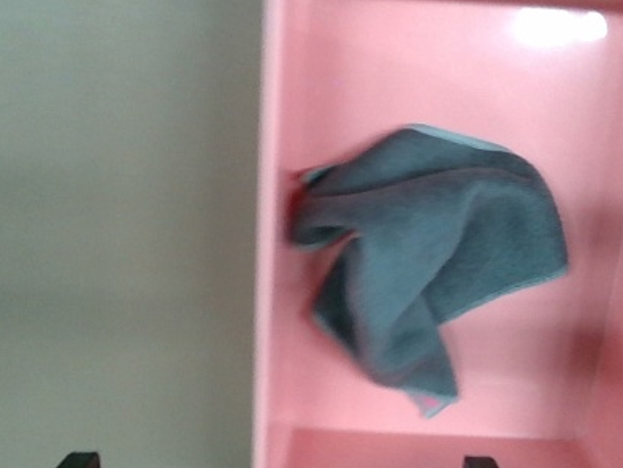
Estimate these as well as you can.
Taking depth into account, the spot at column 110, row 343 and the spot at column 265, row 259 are 177 mm apart.
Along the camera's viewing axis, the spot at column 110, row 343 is 427 mm out.
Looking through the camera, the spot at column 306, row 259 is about 409 mm away.
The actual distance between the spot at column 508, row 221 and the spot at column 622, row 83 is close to 112 mm.
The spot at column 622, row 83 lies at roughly 378 mm from the camera.
